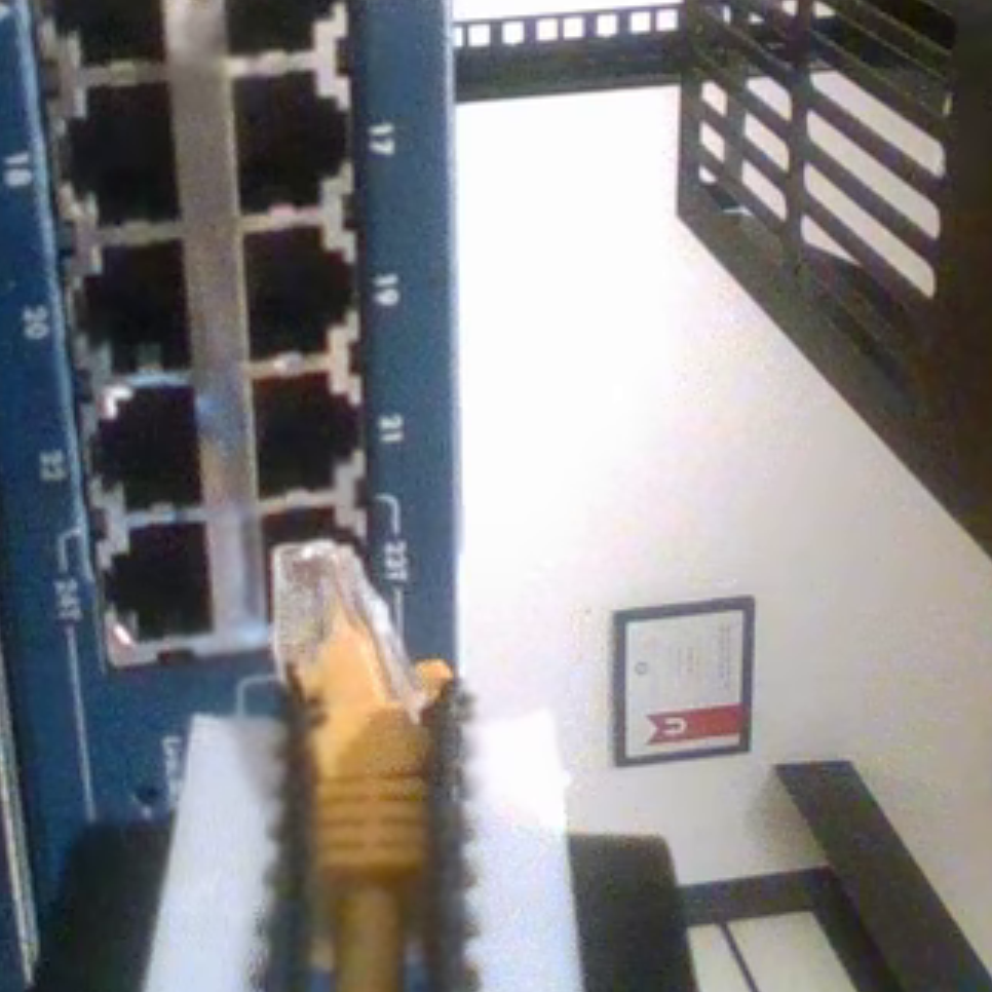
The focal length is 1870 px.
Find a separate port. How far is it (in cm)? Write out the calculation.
Location: (288, 124)
Opposite edges: (289, 75), (295, 204)
Size in the image = sqrt((295 - 289)**2 + (204 - 75)**2) = 129 px
Physical size ~ 1.2 cm
Depth = focal length * physical size / size in the image = 1870 * 1.2 / 129 = 17.4 cm
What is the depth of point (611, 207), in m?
4.17
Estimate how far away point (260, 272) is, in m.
0.17
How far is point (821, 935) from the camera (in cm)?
470.4
